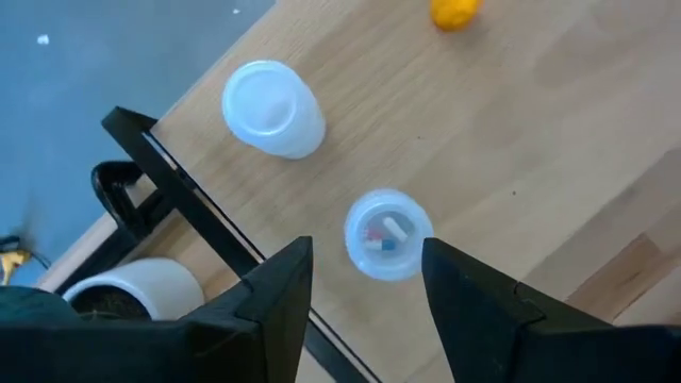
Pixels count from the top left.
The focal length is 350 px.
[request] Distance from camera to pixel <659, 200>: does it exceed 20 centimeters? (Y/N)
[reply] Y
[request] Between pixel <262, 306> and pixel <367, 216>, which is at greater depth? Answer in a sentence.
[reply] Given pixel <262, 306> and pixel <367, 216>, the farther one from the lens is pixel <367, 216>.
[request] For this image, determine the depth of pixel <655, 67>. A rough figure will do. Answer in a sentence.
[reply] The estimated depth of pixel <655, 67> from the camera is 17 centimeters.
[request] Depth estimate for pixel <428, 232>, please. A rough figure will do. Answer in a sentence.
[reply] From the viewpoint of this photo, pixel <428, 232> is 12 centimeters away.
